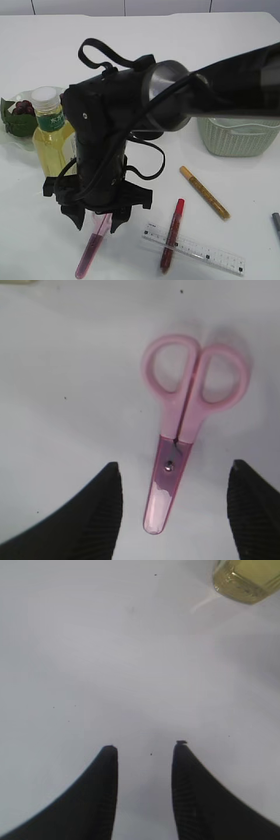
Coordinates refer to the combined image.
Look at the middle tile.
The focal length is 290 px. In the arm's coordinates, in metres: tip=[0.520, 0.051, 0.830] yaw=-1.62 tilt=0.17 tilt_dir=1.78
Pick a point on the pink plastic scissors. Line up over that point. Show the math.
Pink plastic scissors: at (183, 420)
Spot straight below the gripper: (184, 424)
Error right in the picture ≈ 0.000 m
Error up in the picture ≈ 0.002 m
Picture right, in the arm's axes = (cos(yaw), sin(yaw)) = (cos(-1.62), sin(-1.62)) = (-0.049, -0.999)
Picture up, in the arm's axes = (-sin(yaw), cos(yaw)) = (0.999, -0.049)
Move = error right × picture right + error up × picture up = 0.000 × (-0.049, -0.999) + 0.002 × (0.999, -0.049) = (0.002, 0.000) m
Goal = tip + move = (0.520, 0.051) + (0.002, 0.000) = (0.522, 0.051) m
Length of the move = √(0.002² + 0.000²) = 0.002 m
Lined up already (within 0.02 m)? 0.002 < 0.02, so yes
